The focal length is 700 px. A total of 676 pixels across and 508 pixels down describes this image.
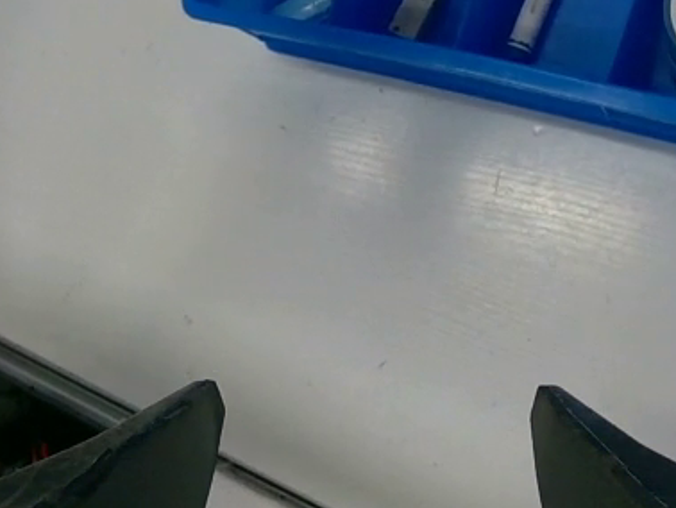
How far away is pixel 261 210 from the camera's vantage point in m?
0.509

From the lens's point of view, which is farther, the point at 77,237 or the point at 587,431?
the point at 77,237

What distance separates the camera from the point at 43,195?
0.620 metres

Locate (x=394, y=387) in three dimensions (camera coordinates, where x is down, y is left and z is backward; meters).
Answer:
(0.087, -0.037, -0.453)

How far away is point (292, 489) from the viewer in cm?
49.0

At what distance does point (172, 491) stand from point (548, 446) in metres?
0.068

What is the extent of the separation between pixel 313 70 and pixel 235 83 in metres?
0.066

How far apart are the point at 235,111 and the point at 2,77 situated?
0.839 ft

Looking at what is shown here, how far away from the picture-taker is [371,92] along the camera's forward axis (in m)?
0.469

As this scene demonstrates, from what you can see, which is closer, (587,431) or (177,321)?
(587,431)

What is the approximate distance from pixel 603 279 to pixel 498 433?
0.371 feet

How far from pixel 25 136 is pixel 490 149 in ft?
1.357

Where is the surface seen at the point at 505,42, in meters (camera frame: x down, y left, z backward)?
(-0.123, -0.098, -0.412)

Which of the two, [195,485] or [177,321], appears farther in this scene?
[177,321]

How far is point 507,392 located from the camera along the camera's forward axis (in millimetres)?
415

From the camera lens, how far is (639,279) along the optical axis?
381 millimetres

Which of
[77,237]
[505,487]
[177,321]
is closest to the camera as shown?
[505,487]

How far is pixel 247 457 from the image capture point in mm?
509

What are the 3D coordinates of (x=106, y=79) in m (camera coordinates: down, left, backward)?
(-0.137, 0.183, -0.587)

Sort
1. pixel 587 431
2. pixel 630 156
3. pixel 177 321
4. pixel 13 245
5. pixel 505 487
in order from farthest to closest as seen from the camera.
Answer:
1. pixel 13 245
2. pixel 177 321
3. pixel 505 487
4. pixel 630 156
5. pixel 587 431

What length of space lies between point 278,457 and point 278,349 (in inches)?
3.03

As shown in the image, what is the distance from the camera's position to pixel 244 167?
51.7cm

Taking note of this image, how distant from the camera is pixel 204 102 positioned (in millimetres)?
537
